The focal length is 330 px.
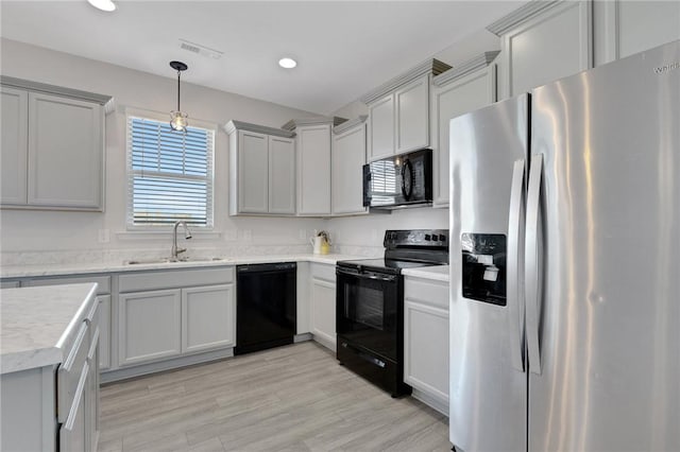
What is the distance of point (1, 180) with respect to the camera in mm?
2484

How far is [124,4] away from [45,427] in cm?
276

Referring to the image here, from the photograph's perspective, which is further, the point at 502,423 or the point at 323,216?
the point at 323,216

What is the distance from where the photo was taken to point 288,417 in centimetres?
219

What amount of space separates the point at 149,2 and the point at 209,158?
163 cm

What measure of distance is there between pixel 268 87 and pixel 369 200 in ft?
5.80

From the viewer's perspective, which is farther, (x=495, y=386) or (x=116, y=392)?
(x=116, y=392)

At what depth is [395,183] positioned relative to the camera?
9.59 ft

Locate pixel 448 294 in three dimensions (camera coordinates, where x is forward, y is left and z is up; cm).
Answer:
(203, -67, -42)

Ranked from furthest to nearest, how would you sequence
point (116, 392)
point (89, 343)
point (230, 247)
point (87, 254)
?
1. point (230, 247)
2. point (87, 254)
3. point (116, 392)
4. point (89, 343)

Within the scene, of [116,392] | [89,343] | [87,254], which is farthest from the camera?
[87,254]

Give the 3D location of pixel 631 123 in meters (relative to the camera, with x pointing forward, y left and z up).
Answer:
(1.12, -0.99, 0.35)

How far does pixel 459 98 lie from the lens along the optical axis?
244 cm

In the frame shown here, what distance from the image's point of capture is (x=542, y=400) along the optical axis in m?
1.35

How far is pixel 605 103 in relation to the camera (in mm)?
1180

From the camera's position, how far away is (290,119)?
431 cm

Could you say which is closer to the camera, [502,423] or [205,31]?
[502,423]

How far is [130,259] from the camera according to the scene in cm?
322

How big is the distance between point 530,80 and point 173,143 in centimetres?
332

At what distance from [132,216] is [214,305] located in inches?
48.4

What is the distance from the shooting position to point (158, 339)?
2816 millimetres

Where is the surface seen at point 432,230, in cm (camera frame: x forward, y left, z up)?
(287, -81, -4)

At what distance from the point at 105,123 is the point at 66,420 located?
3.09 metres
